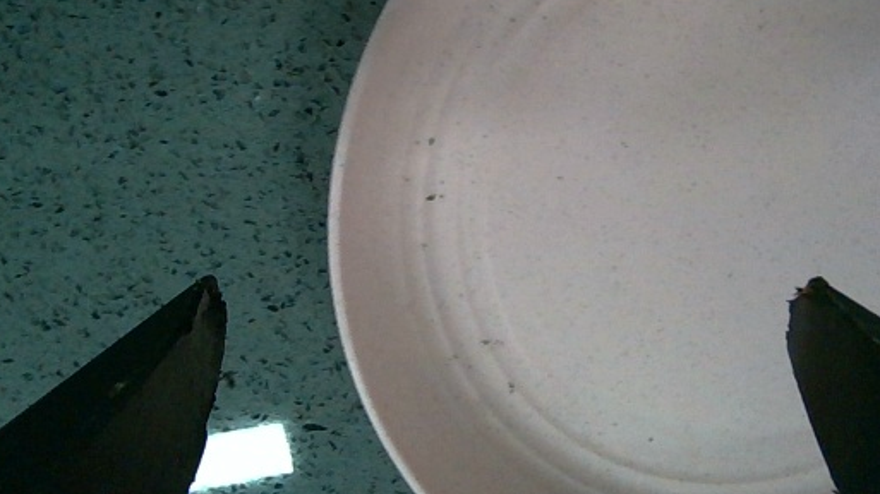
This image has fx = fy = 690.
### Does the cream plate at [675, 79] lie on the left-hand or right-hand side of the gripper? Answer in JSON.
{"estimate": "right"}

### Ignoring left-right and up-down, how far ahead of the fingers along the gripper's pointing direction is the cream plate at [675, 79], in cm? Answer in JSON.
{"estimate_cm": 8.9}

